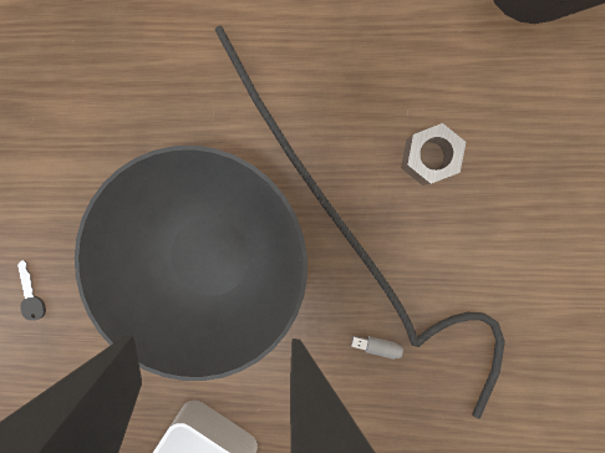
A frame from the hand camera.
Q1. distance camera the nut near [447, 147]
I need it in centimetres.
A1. 29.5 cm.

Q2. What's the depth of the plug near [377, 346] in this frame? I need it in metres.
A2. 0.300 m.

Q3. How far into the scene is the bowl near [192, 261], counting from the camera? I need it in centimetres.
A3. 30.7 cm.

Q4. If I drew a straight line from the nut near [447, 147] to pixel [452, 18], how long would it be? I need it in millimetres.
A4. 100 mm.

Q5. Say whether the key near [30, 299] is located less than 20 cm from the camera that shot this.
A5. No.

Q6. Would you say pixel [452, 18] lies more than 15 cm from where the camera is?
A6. Yes.

